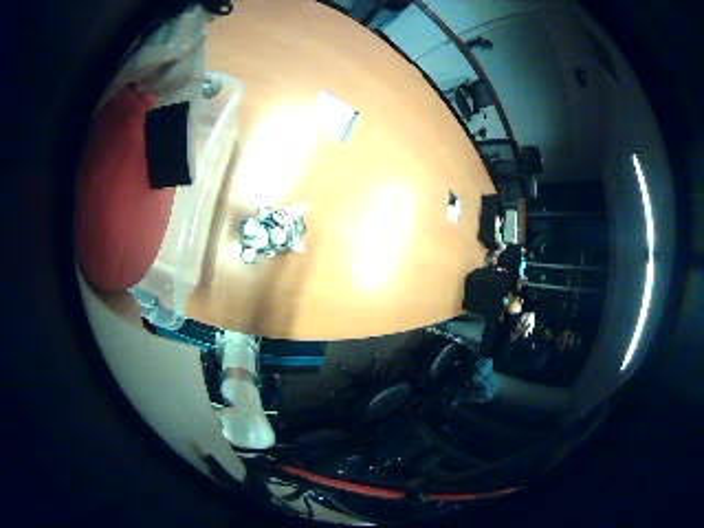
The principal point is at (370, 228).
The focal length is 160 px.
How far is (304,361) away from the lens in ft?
1.488

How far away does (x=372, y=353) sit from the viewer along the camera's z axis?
5.133ft

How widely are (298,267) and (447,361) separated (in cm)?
227.2

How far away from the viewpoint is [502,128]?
2191 millimetres

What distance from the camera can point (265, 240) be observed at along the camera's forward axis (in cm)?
33.2

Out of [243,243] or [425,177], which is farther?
[425,177]

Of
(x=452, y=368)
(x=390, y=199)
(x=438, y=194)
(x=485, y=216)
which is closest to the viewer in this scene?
(x=390, y=199)

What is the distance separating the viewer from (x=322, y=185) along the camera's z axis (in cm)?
46.3

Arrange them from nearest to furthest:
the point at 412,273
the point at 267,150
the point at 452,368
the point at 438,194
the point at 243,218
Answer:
1. the point at 243,218
2. the point at 267,150
3. the point at 412,273
4. the point at 438,194
5. the point at 452,368

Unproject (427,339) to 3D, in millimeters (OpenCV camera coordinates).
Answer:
(867, 1759, 2144)

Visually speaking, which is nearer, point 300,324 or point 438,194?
point 300,324

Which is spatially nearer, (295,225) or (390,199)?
(295,225)

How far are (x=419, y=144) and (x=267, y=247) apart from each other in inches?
29.18

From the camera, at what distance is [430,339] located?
2.177 meters

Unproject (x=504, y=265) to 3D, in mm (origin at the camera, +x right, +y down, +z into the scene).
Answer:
(1281, 379, 1287)

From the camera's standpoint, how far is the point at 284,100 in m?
0.376

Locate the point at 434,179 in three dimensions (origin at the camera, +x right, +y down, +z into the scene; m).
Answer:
(0.317, -0.234, 0.786)

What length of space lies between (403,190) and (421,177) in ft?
0.464

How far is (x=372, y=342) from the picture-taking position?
1.564 m

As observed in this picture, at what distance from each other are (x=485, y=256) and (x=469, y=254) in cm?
41.4

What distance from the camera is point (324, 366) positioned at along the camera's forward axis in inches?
48.96

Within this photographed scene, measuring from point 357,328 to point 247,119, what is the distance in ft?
2.464

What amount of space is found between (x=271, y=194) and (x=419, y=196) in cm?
57.7
